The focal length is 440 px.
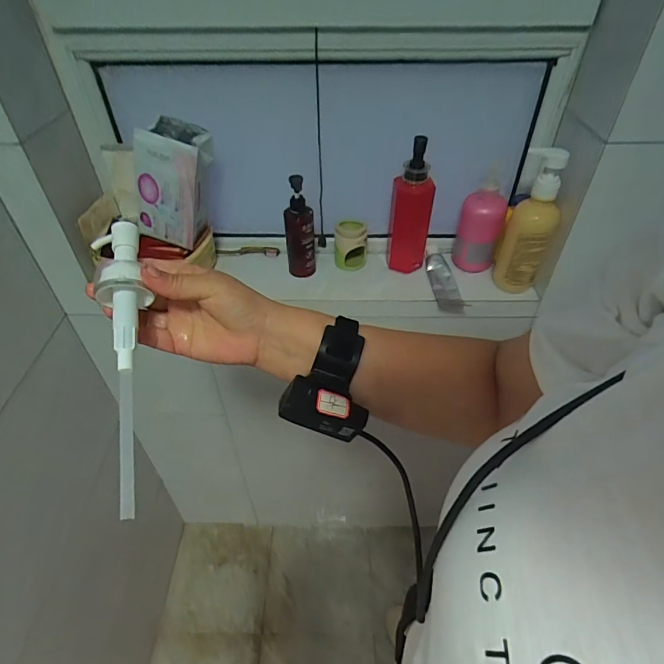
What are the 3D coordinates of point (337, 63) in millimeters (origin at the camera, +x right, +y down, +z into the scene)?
(8, -410, 669)

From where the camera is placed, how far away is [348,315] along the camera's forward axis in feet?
2.563

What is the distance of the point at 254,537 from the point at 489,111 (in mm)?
1280

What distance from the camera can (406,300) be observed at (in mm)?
752

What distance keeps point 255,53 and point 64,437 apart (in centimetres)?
67.0

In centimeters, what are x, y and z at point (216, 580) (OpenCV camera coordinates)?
(-33.1, 71.4, 125.6)

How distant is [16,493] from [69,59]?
0.663 metres

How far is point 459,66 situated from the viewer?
65.4 cm

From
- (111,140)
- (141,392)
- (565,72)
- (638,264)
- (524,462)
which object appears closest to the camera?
(524,462)

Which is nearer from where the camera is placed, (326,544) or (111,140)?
(111,140)

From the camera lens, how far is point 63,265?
734 millimetres

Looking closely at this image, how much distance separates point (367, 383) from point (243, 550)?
116.4 cm

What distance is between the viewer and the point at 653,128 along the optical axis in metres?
0.537

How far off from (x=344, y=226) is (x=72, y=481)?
62.1cm

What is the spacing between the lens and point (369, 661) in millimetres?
1127

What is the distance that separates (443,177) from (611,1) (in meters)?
0.365

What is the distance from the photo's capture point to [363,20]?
0.571 metres

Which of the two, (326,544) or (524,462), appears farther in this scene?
(326,544)

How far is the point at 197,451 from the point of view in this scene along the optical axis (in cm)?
107.3

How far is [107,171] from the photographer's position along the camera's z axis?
0.766m

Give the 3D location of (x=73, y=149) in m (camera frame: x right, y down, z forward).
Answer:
(-0.425, -0.300, 0.720)

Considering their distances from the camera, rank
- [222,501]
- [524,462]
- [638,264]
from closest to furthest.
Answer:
[524,462], [638,264], [222,501]

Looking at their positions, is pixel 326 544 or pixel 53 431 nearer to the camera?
pixel 53 431
